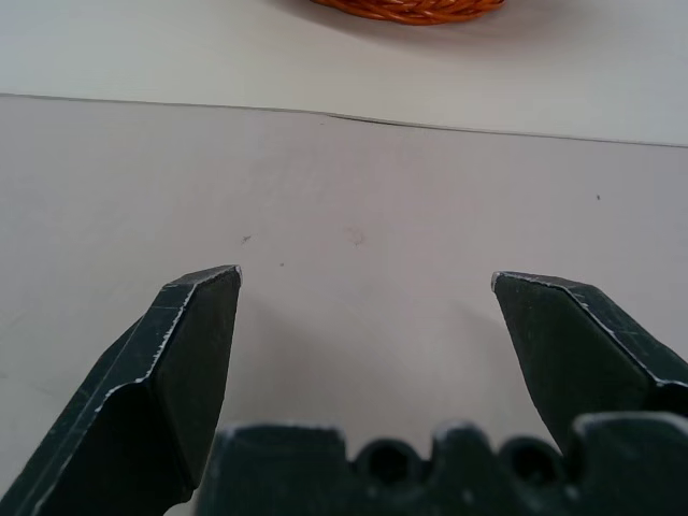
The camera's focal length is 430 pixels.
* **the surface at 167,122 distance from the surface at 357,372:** 13.0 centimetres
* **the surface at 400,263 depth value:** 14.3 centimetres
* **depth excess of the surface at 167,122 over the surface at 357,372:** 6.1 centimetres
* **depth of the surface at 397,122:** 19.3 centimetres
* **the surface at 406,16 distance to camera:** 25.9 centimetres
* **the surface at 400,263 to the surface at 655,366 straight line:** 8.7 centimetres
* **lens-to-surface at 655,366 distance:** 6.0 centimetres
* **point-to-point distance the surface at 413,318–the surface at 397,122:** 10.2 centimetres
